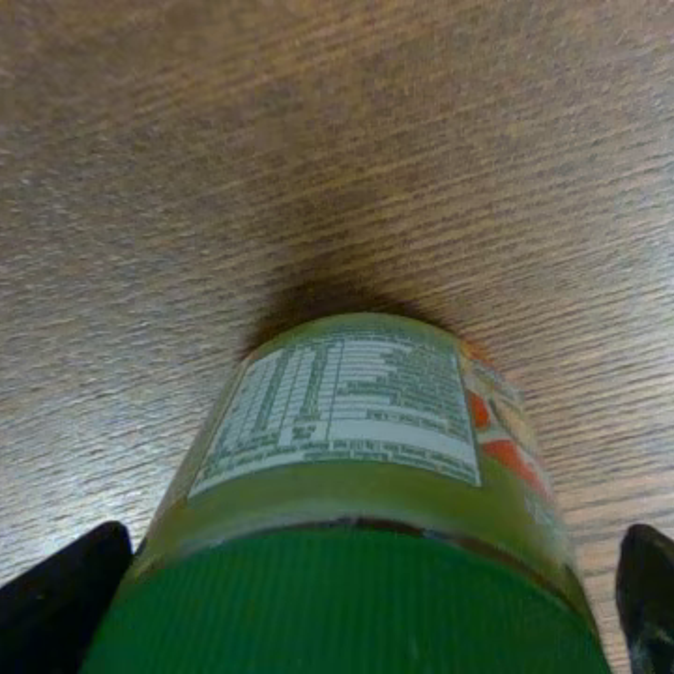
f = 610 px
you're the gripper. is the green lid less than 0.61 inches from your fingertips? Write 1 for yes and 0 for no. 0
